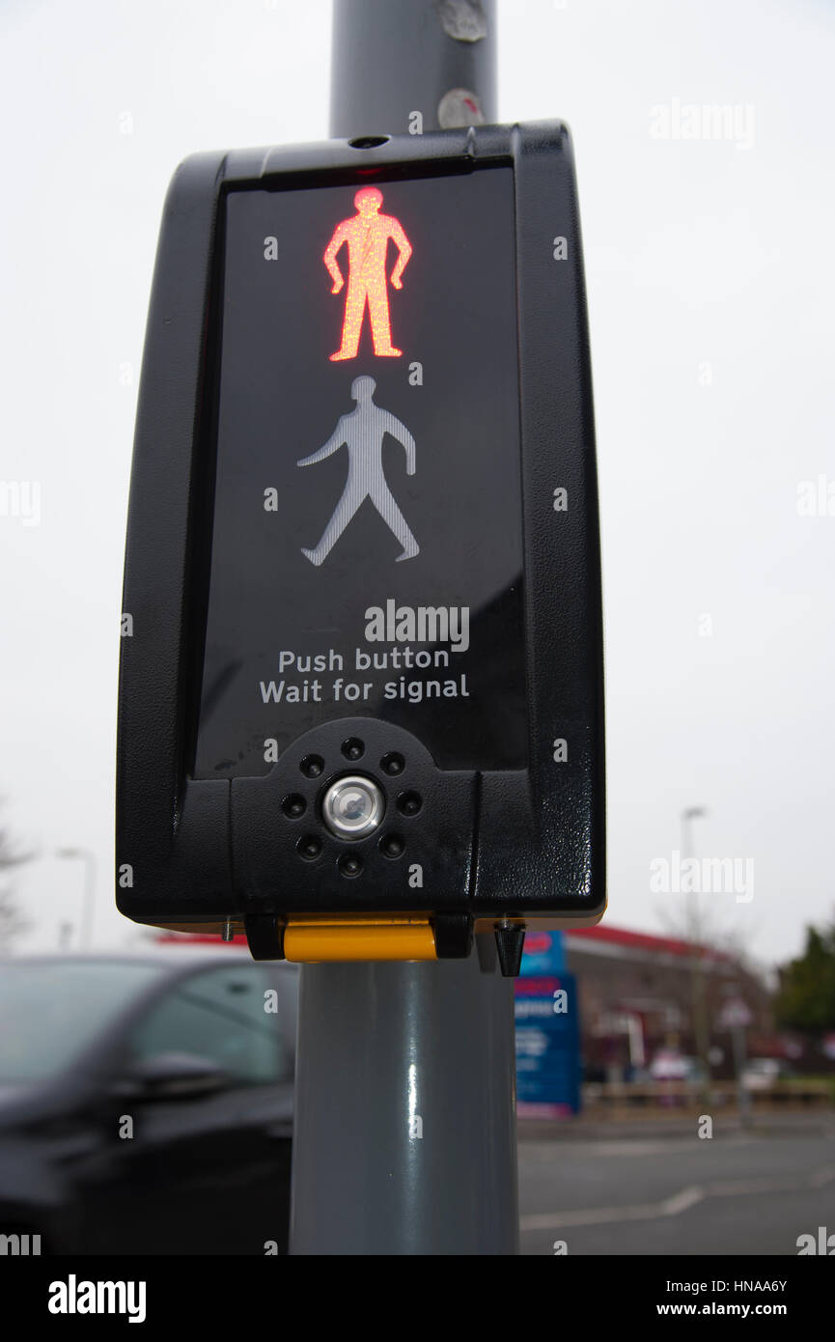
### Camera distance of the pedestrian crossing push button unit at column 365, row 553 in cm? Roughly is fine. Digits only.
91

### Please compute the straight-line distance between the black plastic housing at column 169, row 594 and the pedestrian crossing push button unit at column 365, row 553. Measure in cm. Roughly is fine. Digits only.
10

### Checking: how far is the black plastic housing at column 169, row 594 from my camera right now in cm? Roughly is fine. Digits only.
91

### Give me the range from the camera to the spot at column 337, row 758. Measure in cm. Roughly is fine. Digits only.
87

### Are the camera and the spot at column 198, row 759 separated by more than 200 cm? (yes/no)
no

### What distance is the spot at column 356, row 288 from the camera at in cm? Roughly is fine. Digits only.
96

